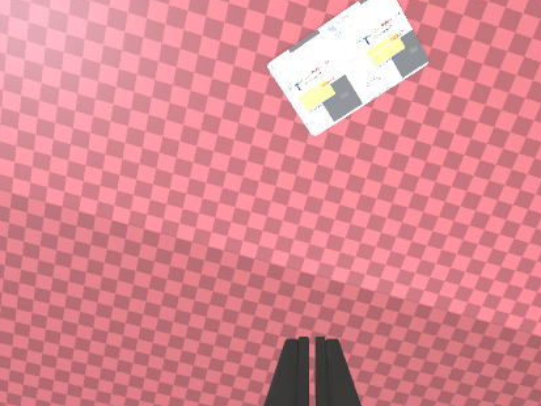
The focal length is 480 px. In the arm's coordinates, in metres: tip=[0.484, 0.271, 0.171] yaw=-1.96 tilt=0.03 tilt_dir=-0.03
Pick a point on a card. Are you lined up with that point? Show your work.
Card: pixel (349, 60)
Spot straight below the gripper: (314, 128)
Error right in the image ≈ 0.022 m
Error up in the image ≈ 0.041 m
Image right, in the arm's axes = (cos(yaw), sin(yaw)) = (cos(-1.96), sin(-1.96)) = (-0.379, -0.925)
Image up, in the arm's axes = (-sin(yaw), cos(yaw)) = (0.925, -0.379)
Move = error right · image right + error up · image up = 0.022 · (-0.379, -0.925) + 0.041 · (0.925, -0.379) = (0.030, -0.036) m
Goal = tip + move = (0.484, 0.271) + (0.030, -0.036) = (0.514, 0.235) m
Distance to move = √(0.030² + (-0.036)²) = 0.047 m
Lined up (within 0.02 m)? 0.047 ≥ 0.02, so no
